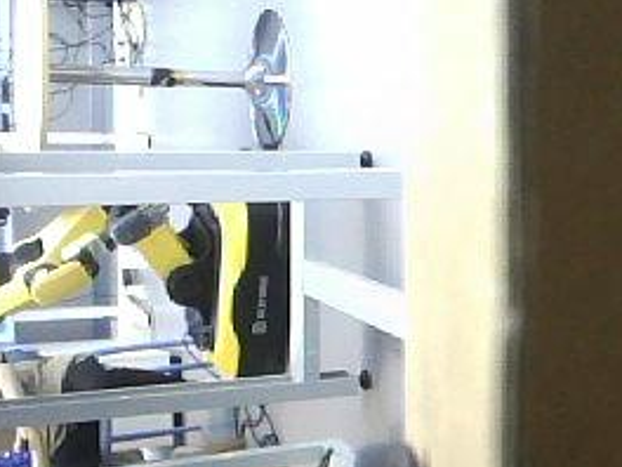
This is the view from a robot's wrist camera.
If I'm looking through this camera, how far away is the spot at (220, 3)?
[A] 14 ft
[B] 7 ft
Answer: [A]
Which one is farther, camera-wise: the spot at (323, 3) or the spot at (201, 347)?
[A] the spot at (201, 347)
[B] the spot at (323, 3)
Answer: [A]
The spot at (144, 10) — depth?
[A] 11 ft
[B] 16 ft
Answer: [B]
Depth reading at the spot at (250, 31)?
[A] 13 ft
[B] 22 ft
[C] 8 ft
Answer: [A]
